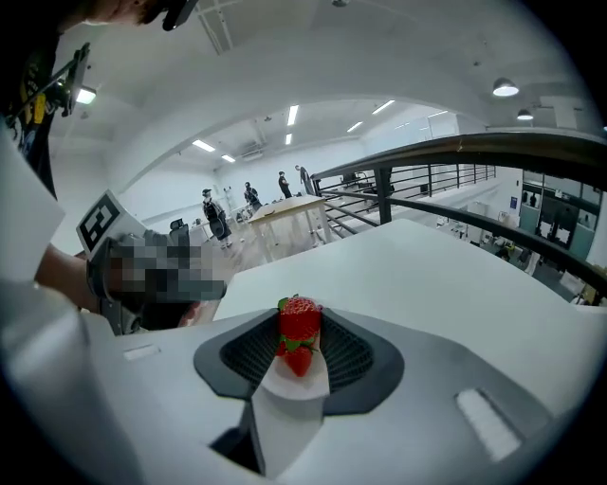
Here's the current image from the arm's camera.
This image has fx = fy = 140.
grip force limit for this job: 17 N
**Question:** how far away is the strawberry at pixel 299,321 from the camera in this shot
Report lengths in cm. Answer in JSON.
**Answer:** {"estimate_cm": 9}

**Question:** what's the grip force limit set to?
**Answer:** the grip force limit is 17 N.

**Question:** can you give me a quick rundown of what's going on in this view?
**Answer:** a gripper is in the foreground with red fruit at its jaws, over a white table. behind it is a bright, white-walled room with a dark railing, a light wooden table and a few people standing around. part of a person is also visible on the left, close to the camera.

**Question:** What's the z-distance of the point at 385,239 from the camera? Report lengths in cm. Answer in JSON.
**Answer:** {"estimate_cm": 36}

**Question:** Verify: the point at 287,259 has smaller depth from the camera than the point at 246,344. Answer in JSON.
**Answer:** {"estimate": false}

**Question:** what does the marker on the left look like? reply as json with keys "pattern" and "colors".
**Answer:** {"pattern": "blocky square fiducial-style marker", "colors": ["black", "white"]}

